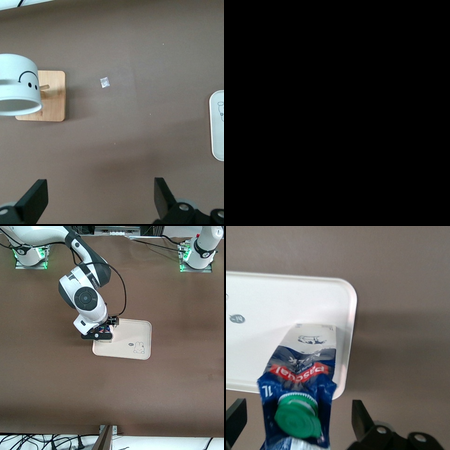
<question>Determine whether the milk at (300, 386) is within 1 cm of the end-effector fingertips. Write 1 for yes and 0 for no.</question>
<answer>0</answer>
